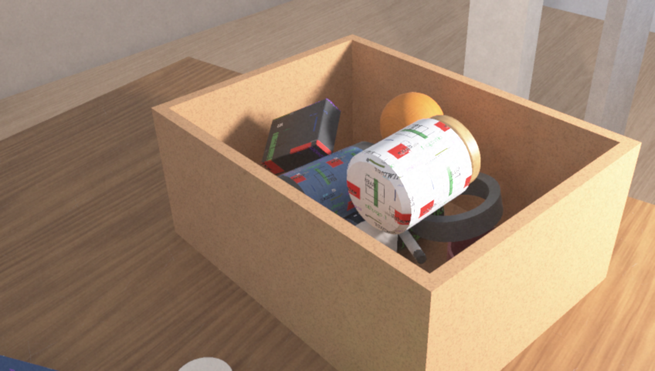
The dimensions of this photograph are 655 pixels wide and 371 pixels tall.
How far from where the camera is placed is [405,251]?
2.545 ft

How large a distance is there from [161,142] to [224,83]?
0.101 meters

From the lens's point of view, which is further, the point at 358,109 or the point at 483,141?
the point at 358,109

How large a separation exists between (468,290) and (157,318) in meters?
0.346

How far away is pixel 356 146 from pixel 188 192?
19.3 centimetres

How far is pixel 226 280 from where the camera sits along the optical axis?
747 millimetres

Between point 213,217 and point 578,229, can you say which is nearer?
point 578,229

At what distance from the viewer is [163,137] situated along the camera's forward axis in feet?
2.419

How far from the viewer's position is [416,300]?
49.5 cm

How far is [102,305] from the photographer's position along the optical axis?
0.720 metres

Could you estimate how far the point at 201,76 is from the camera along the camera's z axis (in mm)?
1205

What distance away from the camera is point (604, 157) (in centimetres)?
61.9

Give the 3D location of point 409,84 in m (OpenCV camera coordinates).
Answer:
(0.101, -0.124, 0.827)

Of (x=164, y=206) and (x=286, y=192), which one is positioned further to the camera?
(x=164, y=206)

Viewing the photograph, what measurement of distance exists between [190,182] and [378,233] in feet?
0.727

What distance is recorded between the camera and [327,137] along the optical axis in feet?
2.442

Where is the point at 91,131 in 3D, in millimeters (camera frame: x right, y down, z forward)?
(-366, -83, 1044)
